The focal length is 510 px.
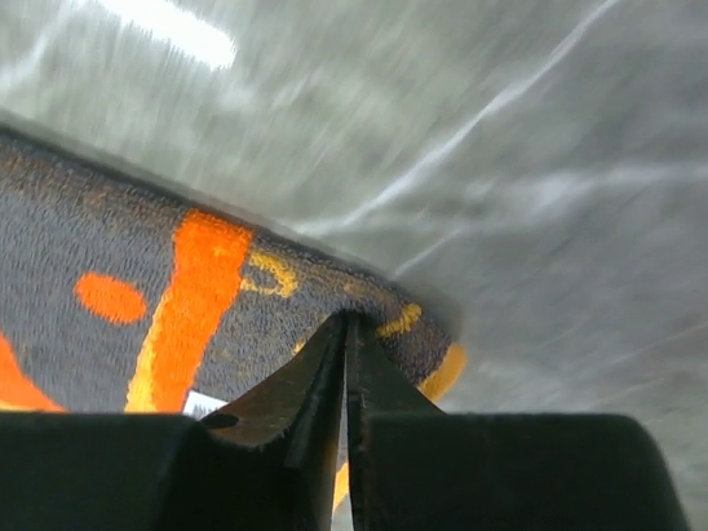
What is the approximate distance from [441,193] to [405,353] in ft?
0.170

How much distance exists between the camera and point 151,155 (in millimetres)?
126

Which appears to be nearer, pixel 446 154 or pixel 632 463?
pixel 632 463

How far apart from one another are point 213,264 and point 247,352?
34 millimetres

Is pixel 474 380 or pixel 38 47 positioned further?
pixel 474 380

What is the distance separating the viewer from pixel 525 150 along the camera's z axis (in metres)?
0.114

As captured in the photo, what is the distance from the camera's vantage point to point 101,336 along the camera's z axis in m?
0.162

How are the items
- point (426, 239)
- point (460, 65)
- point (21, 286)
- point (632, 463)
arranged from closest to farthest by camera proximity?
point (632, 463), point (460, 65), point (426, 239), point (21, 286)

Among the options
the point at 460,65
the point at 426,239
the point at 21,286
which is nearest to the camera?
the point at 460,65

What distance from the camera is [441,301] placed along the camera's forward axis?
0.469ft

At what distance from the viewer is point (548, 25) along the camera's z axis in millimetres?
98

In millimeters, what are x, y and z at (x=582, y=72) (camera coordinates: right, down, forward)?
(47, -40, 103)

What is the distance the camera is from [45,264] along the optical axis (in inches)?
5.78

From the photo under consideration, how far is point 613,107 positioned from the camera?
106mm

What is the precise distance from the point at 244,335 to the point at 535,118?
0.334 ft

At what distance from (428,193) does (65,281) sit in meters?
0.108

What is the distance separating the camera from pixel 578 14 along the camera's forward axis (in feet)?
0.317

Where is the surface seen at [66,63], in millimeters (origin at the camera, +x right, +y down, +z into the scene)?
(-65, -46, 115)

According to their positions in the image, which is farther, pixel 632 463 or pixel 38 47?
pixel 38 47

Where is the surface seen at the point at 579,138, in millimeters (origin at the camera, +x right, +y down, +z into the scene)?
(50, -28, 111)

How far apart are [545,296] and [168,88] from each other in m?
0.109

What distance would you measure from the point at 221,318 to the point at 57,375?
2.71 inches

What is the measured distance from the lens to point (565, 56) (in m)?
0.101
